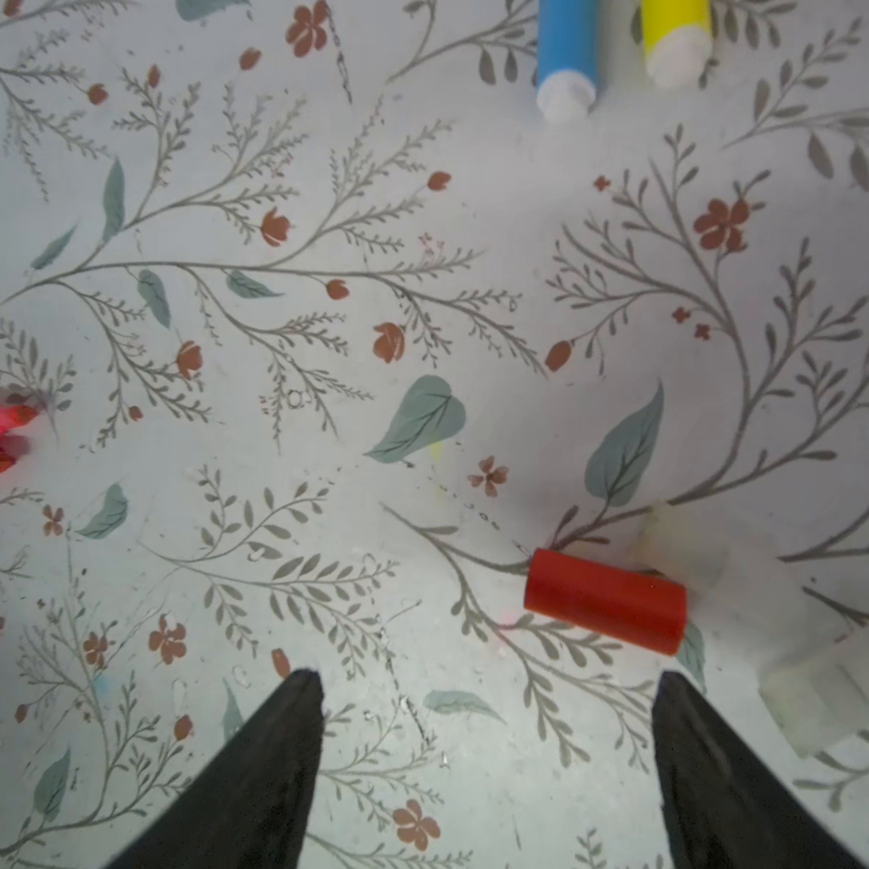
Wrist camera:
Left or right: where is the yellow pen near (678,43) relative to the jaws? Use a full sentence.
Horizontally, the yellow pen near (678,43) is offset from the gripper to the right.
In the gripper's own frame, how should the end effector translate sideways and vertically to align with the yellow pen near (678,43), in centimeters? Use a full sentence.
The sideways and vertical offset from the gripper's axis to the yellow pen near (678,43) is 4.8 cm right and 11.1 cm up.
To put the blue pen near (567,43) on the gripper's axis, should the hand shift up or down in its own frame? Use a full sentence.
For pointing at the blue pen near (567,43), the required vertical shift in the gripper's frame is up.
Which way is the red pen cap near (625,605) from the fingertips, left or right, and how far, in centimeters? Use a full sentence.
With respect to the gripper tips, the lateral displacement of the red pen cap near (625,605) is 3.4 cm right.
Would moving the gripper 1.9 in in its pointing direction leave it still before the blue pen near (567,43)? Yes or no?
yes
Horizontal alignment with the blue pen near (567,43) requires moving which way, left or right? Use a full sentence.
The lateral correction needed for the blue pen near (567,43) is to the right.
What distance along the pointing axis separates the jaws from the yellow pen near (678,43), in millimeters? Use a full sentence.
Counting only the direction the gripper points, the yellow pen near (678,43) is ahead of the jaw tips by 80 mm.
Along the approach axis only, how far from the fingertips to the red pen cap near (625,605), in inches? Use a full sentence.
Looking down the gripper's axis, the fingertips are behind the red pen cap near (625,605) by 0.9 in.
